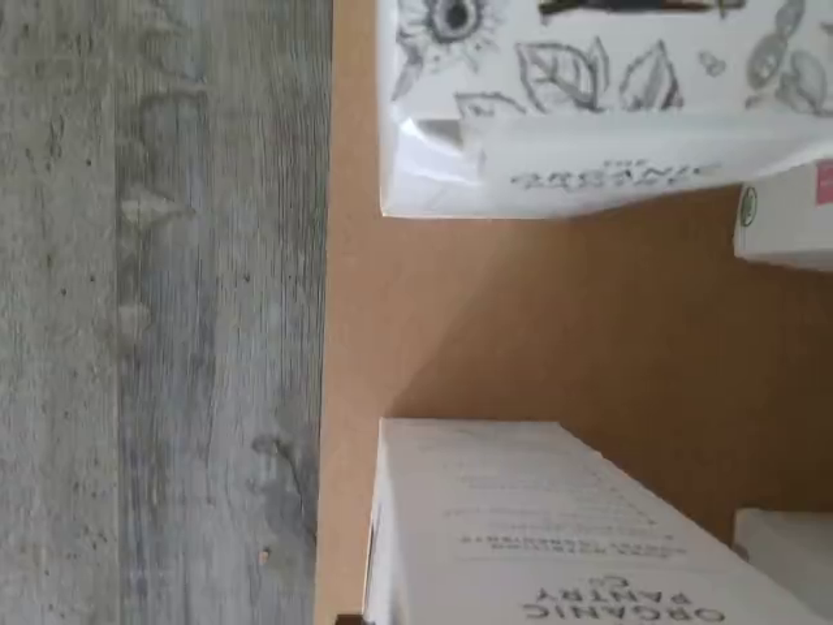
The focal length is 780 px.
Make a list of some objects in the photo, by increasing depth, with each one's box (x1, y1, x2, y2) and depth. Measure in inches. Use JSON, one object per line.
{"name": "white cardboard box", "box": [377, 0, 833, 217], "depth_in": 3.6}
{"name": "white cardboard box", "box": [734, 160, 833, 271], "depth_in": 9.6}
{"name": "white cardboard box", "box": [735, 509, 833, 622], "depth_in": 9.8}
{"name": "brown cardboard sheet", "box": [315, 0, 833, 625], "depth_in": 11.2}

